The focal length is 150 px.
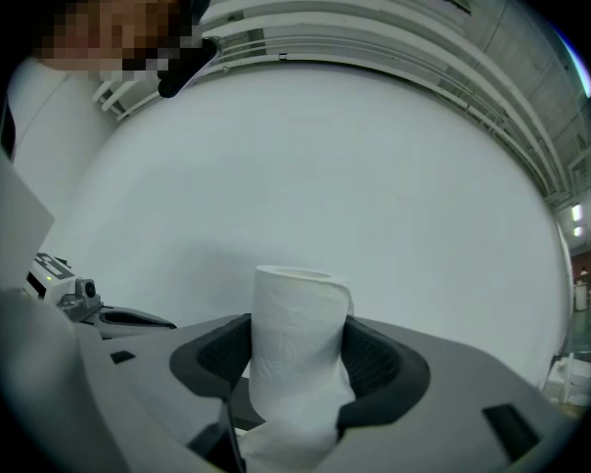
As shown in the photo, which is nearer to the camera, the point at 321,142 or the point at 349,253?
the point at 349,253

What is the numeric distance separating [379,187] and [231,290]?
1.169 feet

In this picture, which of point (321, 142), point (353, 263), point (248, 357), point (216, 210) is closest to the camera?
point (248, 357)

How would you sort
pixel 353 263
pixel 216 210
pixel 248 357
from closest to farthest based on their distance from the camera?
1. pixel 248 357
2. pixel 353 263
3. pixel 216 210

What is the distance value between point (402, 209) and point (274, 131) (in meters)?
0.386

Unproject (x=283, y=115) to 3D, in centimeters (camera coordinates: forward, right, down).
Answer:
(40.6, -4.3, -39.4)

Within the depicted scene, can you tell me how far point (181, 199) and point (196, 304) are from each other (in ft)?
0.807

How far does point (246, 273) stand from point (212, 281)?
6.5 cm

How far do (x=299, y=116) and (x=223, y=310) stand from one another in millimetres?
554

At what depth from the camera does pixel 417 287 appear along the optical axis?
0.213 metres

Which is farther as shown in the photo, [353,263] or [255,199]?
[255,199]

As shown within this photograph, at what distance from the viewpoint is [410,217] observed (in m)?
0.261

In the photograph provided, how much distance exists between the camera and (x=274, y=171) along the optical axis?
1.026ft

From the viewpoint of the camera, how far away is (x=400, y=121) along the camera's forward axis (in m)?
0.399

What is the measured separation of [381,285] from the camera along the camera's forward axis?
22.0cm

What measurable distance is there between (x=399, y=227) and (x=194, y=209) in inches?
17.08

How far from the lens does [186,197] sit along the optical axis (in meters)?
0.307

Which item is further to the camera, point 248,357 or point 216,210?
point 216,210

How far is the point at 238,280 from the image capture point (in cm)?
23.6

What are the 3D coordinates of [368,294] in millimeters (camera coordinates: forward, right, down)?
(217, 119, 95)

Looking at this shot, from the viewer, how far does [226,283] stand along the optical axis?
23.5 cm

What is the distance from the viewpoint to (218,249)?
25.7 cm

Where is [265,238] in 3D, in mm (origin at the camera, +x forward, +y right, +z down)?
(259, -53, 3)
